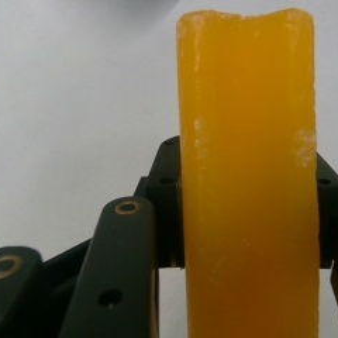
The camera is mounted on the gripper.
dist the orange block located at (248, 175) to the spot at pixel (3, 83) - 20.5 cm.
lens-to-orange block located at (248, 175) distance - 7.3 cm.
the spot at pixel (183, 262) distance to camera - 8.7 cm.
the spot at pixel (3, 83) z distance from camera - 22.1 cm.
the spot at pixel (304, 80) range from camera - 7.1 cm.
camera proximity the spot at pixel (181, 282) vs the spot at pixel (272, 165) - The spot at pixel (272, 165).
the spot at pixel (324, 247) z-depth - 7.9 cm.
